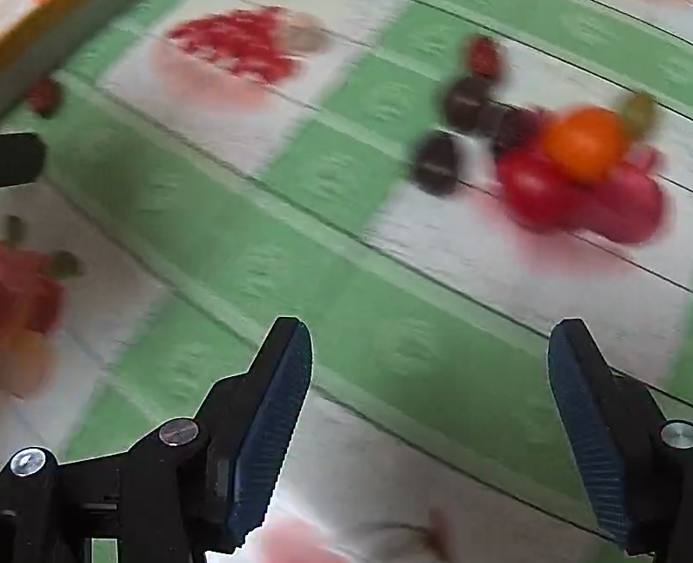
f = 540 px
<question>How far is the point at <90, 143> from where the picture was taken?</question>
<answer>Estimated at 26.0 centimeters.</answer>
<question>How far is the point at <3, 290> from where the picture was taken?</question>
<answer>Estimated at 23.0 centimeters.</answer>
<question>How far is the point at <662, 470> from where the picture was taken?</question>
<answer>Estimated at 6.9 centimeters.</answer>
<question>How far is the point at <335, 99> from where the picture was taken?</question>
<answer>Estimated at 24.9 centimeters.</answer>
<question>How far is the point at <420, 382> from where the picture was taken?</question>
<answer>Estimated at 19.4 centimeters.</answer>
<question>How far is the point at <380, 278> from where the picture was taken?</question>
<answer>Estimated at 21.2 centimeters.</answer>
